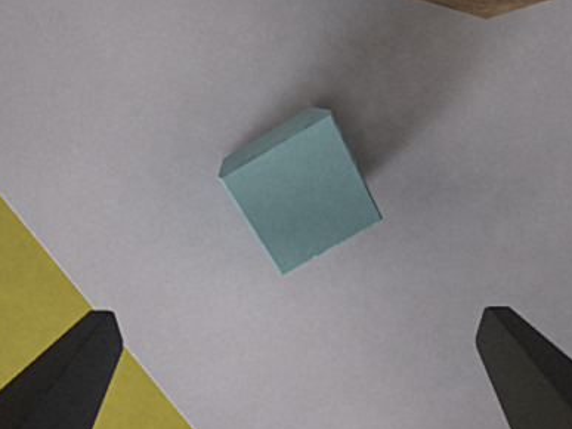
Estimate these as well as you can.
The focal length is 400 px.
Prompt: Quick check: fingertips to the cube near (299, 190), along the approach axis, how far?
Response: 2.4 inches.

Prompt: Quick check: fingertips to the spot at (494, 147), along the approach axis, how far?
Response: 4.7 inches.

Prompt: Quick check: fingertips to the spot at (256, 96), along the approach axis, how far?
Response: 4.3 inches.

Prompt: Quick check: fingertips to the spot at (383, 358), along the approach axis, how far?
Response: 3.5 inches.

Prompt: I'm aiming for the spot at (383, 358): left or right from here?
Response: Right.

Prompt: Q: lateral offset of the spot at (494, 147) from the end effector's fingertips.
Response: Right by 3.8 inches.

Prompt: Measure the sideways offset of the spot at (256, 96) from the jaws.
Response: Left by 0.7 inches.

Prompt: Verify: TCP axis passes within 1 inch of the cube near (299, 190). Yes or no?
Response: Yes.

